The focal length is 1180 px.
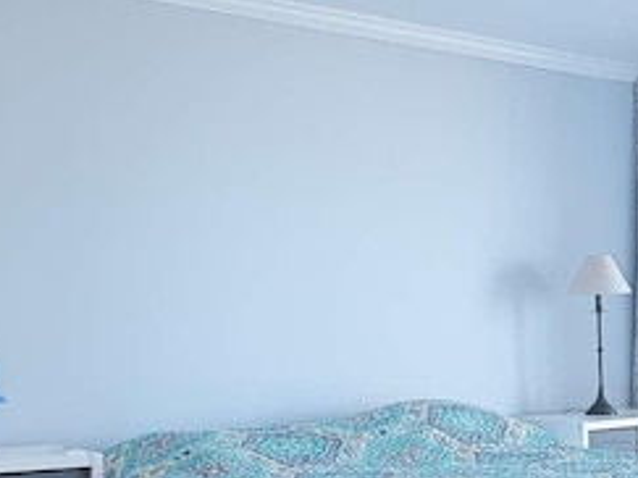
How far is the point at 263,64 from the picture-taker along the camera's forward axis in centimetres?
445

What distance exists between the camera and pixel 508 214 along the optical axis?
5.23 meters

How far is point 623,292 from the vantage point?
5.09 metres

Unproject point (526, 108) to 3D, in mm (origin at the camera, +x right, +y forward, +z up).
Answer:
(887, 5328, 554)

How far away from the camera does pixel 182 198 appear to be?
4.18 m

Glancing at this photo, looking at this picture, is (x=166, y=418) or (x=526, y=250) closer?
(x=166, y=418)

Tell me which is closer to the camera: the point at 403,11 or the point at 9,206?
the point at 9,206

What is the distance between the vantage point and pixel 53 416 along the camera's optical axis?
12.4 feet

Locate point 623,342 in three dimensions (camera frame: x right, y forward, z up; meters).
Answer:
(1.39, 5.61, -0.49)

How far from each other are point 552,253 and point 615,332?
531 millimetres

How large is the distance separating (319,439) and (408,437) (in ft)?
1.26

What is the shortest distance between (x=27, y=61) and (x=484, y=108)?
2111 millimetres

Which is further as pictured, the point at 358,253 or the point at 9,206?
the point at 358,253

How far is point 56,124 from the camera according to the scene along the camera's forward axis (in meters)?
3.89

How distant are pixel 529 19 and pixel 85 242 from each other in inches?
79.6

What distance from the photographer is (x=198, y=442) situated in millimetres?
3622

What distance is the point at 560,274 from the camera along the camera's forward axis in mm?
5407

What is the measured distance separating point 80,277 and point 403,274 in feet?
4.80

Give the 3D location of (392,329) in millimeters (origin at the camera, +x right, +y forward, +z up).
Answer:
(289, 4762, -365)

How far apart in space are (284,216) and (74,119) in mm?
918

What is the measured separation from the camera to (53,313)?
3820 mm
